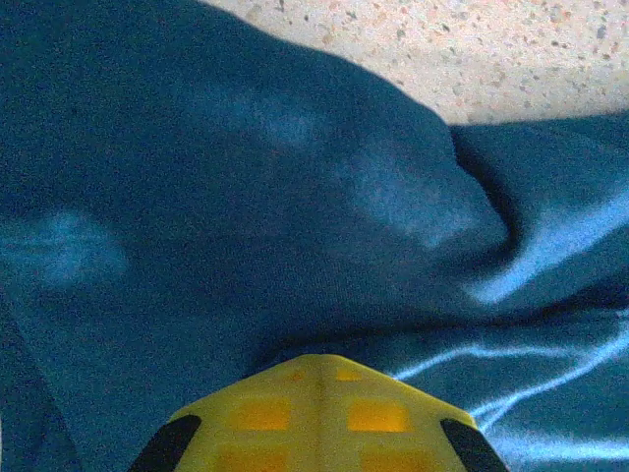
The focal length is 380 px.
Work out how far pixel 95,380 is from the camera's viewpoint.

110 millimeters.

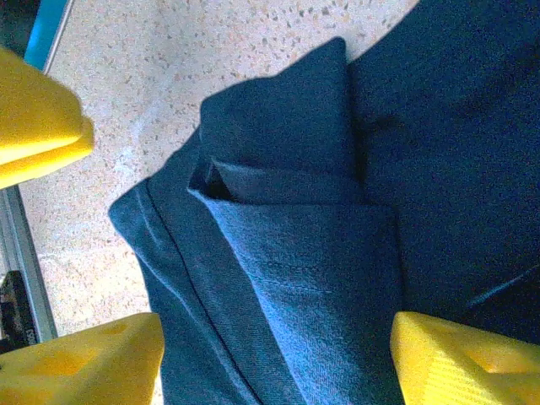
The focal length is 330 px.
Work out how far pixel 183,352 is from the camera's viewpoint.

168 millimeters.

